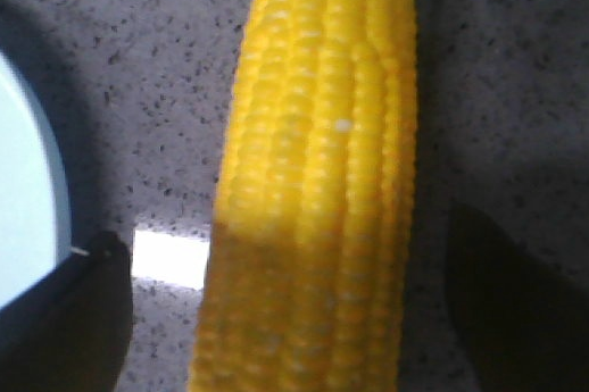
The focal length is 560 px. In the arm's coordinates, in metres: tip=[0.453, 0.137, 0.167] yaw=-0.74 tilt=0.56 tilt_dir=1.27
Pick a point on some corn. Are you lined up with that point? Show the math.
Corn: at (300, 313)
Where the gripper would land: (294, 268)
Offset right in the image: about 0.002 m
Offset up in the image: about -0.008 m
Image right, in the arm's axes = (cos(yaw), sin(yaw)) = (cos(-0.74), sin(-0.74)) = (0.738, -0.674)
Image up, in the arm's axes = (-sin(yaw), cos(yaw)) = (0.674, 0.738)
Move = offset right * image right + offset up * image up = 0.002 * (0.738, -0.674) + (-0.008) * (0.674, 0.738) = (-0.004, -0.007) m
Goal = tip + move = (0.453, 0.137) + (-0.004, -0.007) = (0.449, 0.130) m
Distance to move = sqrt((-0.004)^2 + (-0.007)^2) = 0.008 m
Lined up (within 0.02 m)? 0.008 < 0.02, so yes
